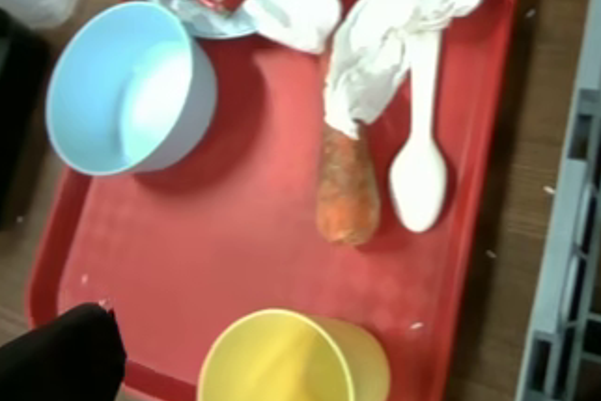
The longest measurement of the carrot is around 0.059 m.
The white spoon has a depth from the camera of 0.349 m.
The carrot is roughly 0.032 m across.
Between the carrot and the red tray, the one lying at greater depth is the red tray.
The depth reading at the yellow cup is 0.312 m.
